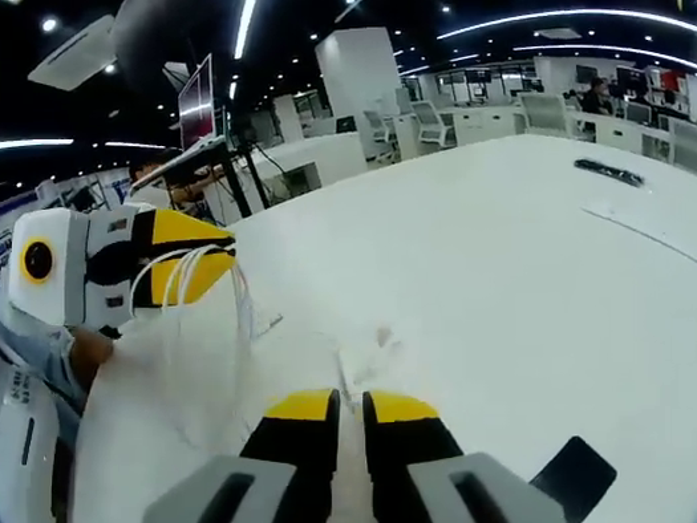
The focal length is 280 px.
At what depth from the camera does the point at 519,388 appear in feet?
0.442

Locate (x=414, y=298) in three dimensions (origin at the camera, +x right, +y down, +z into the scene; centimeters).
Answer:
(5.7, 3.1, 23.5)

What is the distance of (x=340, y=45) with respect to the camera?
11.877 feet

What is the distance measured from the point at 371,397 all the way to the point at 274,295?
0.209 m

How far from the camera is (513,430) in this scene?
114 millimetres

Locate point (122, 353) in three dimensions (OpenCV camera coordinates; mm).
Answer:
(-301, 119, 267)

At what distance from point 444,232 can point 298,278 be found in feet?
0.588

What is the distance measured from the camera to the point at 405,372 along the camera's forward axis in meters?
0.173

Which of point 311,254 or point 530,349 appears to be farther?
point 311,254

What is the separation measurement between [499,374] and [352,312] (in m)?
0.133

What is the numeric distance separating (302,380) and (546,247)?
0.266 m

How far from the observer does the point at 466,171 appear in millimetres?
509

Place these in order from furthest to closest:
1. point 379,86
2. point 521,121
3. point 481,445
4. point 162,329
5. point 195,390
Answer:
point 379,86
point 521,121
point 162,329
point 195,390
point 481,445

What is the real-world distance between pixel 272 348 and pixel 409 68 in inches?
258.36

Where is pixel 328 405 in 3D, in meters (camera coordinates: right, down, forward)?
(-0.008, 0.056, 0.098)

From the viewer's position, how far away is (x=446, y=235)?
1.027ft

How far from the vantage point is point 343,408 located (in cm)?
15.3

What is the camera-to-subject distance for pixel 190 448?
0.477ft

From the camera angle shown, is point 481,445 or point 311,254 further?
point 311,254

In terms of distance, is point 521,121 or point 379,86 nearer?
point 521,121

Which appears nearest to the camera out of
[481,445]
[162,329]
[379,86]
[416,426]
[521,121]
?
[416,426]

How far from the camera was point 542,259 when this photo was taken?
0.747 ft

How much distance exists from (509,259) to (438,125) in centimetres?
327.0
